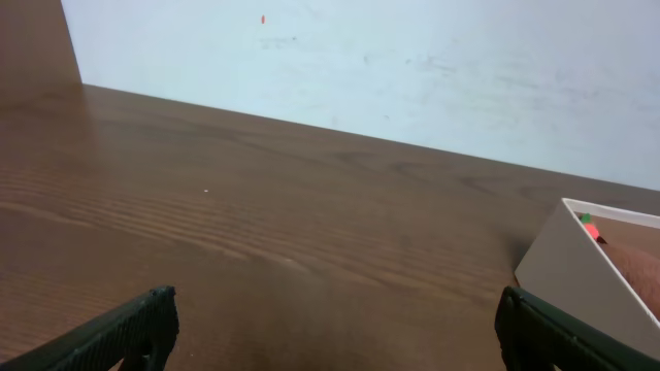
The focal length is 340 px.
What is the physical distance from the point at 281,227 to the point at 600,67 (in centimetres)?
53.0

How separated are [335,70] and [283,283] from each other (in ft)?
1.247

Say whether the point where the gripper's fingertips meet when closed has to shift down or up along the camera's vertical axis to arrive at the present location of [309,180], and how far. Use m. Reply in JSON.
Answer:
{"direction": "up", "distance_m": 0.041}

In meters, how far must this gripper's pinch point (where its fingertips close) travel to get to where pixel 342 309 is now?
0.212

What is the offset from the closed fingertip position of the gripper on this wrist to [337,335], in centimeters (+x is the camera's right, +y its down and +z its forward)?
(0.5, 8.8, 17.7)

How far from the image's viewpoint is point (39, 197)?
356 millimetres

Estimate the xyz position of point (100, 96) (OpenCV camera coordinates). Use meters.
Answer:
(-0.418, -0.163, 0.599)

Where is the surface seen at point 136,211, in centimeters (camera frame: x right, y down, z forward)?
(-21.1, 2.8, 35.9)

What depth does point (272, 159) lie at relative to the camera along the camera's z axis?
49.5 centimetres

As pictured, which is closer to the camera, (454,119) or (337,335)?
(337,335)

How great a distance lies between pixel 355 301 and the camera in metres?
0.303

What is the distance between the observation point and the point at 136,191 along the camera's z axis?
38.8 cm

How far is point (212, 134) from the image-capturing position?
1.753 ft

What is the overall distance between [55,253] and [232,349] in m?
0.192

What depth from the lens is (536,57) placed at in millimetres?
504

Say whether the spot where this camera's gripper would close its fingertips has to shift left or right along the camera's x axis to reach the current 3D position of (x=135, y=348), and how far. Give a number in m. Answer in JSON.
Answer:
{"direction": "left", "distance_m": 0.046}

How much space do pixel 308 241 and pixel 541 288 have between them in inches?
9.00

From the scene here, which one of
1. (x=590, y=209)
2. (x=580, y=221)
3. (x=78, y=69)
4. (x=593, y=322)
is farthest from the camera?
(x=78, y=69)

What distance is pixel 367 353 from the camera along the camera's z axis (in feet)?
0.859

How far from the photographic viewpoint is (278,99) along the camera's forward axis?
59.8 centimetres

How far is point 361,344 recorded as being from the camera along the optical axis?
0.268m

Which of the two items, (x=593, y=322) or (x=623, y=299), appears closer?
(x=623, y=299)

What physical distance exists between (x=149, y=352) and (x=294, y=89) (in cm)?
54.2

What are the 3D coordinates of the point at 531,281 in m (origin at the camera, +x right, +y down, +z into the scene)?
(0.196, 0.094, 0.327)

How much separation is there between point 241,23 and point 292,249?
393mm

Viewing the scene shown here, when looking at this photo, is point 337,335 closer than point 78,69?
Yes

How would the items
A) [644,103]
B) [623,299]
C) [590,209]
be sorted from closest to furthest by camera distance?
[623,299] < [590,209] < [644,103]
